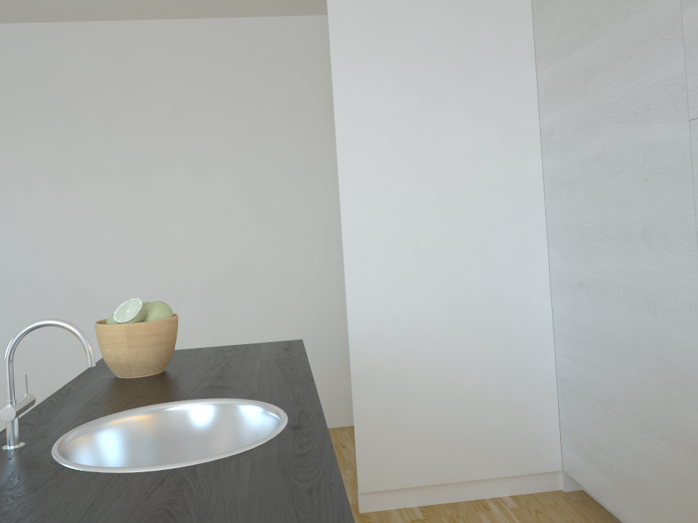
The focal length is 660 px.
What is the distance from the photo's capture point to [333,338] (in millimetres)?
4368

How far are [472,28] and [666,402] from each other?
5.89ft

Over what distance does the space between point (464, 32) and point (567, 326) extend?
1.42 metres

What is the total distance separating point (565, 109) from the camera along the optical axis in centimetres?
280

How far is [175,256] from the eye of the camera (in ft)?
13.9

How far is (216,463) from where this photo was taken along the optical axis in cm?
101

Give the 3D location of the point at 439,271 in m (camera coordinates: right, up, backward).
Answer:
(0.41, -0.04, -3.04)

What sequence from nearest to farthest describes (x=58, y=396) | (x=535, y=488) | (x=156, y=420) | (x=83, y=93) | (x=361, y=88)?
1. (x=156, y=420)
2. (x=58, y=396)
3. (x=361, y=88)
4. (x=535, y=488)
5. (x=83, y=93)

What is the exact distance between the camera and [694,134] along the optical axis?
6.45 ft

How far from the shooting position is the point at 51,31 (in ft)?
13.4

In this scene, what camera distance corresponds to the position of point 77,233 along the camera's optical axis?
4.15 meters

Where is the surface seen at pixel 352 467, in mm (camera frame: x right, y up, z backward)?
(18, -1111, -3651)

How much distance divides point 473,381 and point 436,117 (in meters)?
1.23

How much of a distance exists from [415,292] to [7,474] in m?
2.18

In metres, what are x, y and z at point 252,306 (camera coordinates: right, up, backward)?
(-0.62, -0.29, -4.30)

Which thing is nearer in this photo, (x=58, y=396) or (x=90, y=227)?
(x=58, y=396)

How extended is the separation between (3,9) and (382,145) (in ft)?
8.24

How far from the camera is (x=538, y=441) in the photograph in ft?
10.3

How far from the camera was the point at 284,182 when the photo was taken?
14.1ft

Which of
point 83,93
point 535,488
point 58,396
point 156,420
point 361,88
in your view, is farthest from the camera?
point 83,93

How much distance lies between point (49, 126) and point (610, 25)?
3.31 m

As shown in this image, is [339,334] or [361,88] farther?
[339,334]
